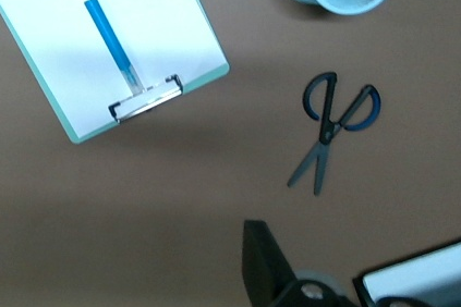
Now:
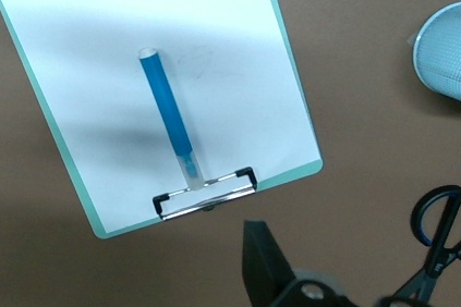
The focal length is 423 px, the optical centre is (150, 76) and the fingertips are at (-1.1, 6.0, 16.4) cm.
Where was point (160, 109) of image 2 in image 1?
[103, 37]
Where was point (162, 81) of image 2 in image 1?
[101, 16]
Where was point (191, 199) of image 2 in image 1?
[136, 103]
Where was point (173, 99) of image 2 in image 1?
[111, 29]
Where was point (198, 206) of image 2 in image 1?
[142, 108]
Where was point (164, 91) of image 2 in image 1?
[104, 24]
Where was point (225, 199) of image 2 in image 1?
[161, 101]
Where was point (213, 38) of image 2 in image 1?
out of view
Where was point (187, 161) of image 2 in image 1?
[128, 73]
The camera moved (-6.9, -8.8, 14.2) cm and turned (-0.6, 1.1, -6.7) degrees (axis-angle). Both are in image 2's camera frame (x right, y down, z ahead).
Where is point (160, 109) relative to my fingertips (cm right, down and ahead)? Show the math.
Match in image 1: (103, 37)
Lens distortion: small
Without the rotation = (103, 37) rotated by (0.6, -1.1, 6.7) degrees = (100, 27)
Shift in y = 27 - 109 = -82 px
Pixels from centre = 27 - 76 = -49 px
Depth = (focal length * move down - pixels from centre * move ahead) / shift = (423 * (-8.8) - (-49) * 14.2) / (-82) = (-3722.4 - (-695.8)) / (-82) = -3026.6 / (-82) = 36.9 cm
Right of the camera = (x - centre x) * depth / focal length = (160 - 150) * 36.9 / 423 = 0.9 cm
Down from the camera = (y - centre y) * depth / focal length = (109 - 76) * 36.9 / 423 = 2.9 cm
From the fingertips = (right, down, depth) - fingertips = (0.9, 2.9, 36.9) - (-1.1, 6.0, 16.4) = (2.0, -3.1, 20.5) cm
Would the fingertips close on that exact spot? no
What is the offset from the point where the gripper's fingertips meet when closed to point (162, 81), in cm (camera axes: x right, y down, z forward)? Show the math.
Match in image 1: (101, 16)
Lens distortion: small
Without the rotation = (101, 16) rotated by (0.6, -1.1, 6.7) degrees = (100, 6)
Shift in y = 6 - 81 = -75 px
Pixels from centre = 6 - 76 = -70 px
Depth = (focal length * move down - pixels from centre * move ahead) / shift = (423 * (-8.8) - (-70) * 14.2) / (-75) = (-3722.4 - (-994)) / (-75) = -2728.4 / (-75) = 36.4 cm
Right of the camera = (x - centre x) * depth / focal length = (162 - 150) * 36.4 / 423 = 1.0 cm
Down from the camera = (y - centre y) * depth / focal length = (81 - 76) * 36.4 / 423 = 0.4 cm
From the fingertips = (right, down, depth) - fingertips = (1.0, 0.4, 36.4) - (-1.1, 6.0, 16.4) = (2.1, -5.6, 20.0) cm
Would the fingertips close on that exact spot? no
